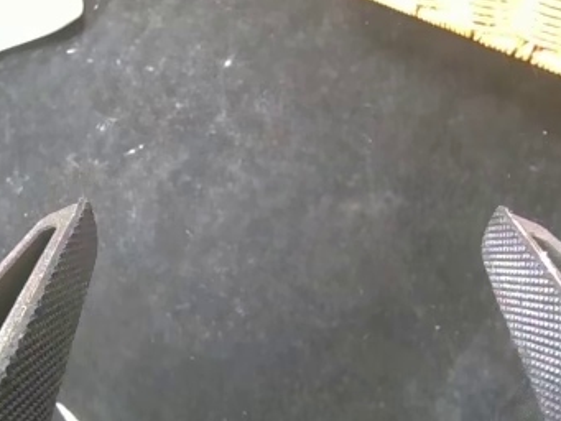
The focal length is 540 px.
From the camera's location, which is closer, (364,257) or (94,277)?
(364,257)

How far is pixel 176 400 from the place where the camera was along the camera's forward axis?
0.793ft

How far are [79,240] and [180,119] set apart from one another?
0.19m

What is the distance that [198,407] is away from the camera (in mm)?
238

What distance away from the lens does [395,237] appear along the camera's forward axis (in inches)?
9.77

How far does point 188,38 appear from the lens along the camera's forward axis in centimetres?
32.9

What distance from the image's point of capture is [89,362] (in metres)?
0.26

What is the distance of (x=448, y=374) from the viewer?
219 millimetres

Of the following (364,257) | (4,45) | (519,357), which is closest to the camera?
(519,357)

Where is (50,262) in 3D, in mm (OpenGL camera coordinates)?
(-47, -11, -106)

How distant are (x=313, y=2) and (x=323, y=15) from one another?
12mm

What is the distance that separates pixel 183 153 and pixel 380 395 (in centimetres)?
16.3

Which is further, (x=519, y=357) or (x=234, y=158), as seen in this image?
(x=234, y=158)

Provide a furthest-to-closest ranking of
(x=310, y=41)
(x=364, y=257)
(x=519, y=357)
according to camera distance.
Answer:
(x=310, y=41) → (x=364, y=257) → (x=519, y=357)

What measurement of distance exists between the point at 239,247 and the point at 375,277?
6.8 centimetres

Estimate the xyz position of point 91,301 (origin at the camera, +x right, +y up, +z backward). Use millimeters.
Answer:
(-100, -48, -274)

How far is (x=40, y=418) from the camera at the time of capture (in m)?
0.09

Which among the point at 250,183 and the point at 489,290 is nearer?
the point at 489,290

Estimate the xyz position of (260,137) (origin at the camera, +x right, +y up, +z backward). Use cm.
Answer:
(-1.1, 3.8, -28.7)

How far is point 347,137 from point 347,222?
0.05 m

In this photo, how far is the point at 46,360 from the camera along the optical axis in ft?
0.32

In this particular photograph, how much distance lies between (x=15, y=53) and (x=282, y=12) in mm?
191

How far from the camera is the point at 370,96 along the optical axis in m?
0.28
